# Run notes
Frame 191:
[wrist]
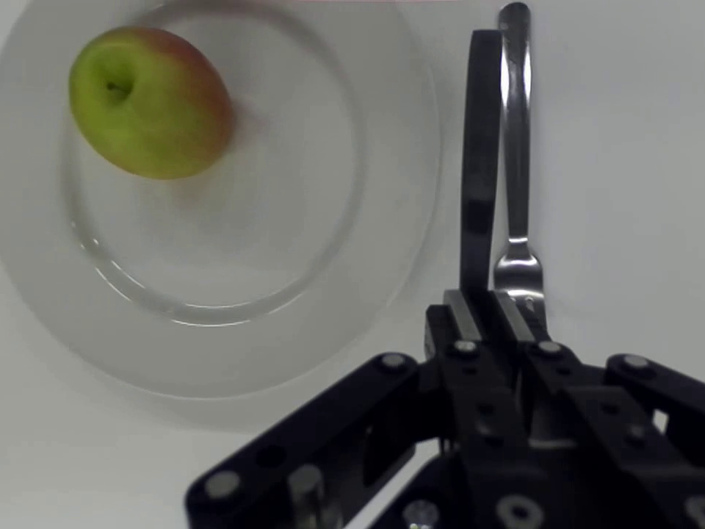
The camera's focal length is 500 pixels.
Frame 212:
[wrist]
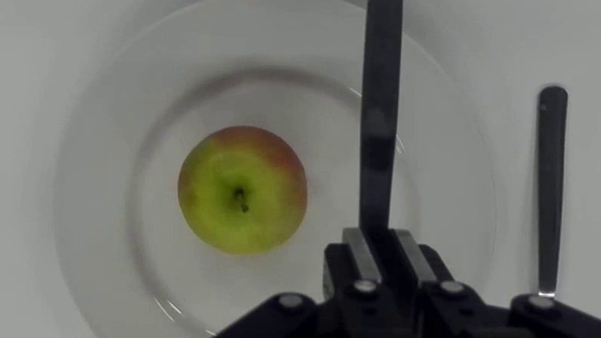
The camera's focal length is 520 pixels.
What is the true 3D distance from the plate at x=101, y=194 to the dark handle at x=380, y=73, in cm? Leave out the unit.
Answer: 20.5
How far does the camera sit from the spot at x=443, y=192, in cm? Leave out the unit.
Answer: 30.3
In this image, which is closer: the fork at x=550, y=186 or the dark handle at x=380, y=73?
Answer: dark handle
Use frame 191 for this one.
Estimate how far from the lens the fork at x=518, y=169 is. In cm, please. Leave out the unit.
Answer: 25.5
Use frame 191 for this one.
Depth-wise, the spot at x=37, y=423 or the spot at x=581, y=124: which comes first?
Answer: spot at x=581, y=124
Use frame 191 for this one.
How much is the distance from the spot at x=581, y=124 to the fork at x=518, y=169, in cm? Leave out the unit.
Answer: 4.0
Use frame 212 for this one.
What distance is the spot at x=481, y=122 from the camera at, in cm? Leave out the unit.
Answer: 31.5
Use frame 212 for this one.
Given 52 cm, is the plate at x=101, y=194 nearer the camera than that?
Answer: Yes
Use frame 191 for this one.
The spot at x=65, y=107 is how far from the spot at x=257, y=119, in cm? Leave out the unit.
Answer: 11.0
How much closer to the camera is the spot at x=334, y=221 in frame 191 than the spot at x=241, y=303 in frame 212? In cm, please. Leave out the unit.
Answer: 4.8
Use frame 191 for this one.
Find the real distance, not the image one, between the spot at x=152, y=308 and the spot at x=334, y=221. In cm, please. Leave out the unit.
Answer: 11.4
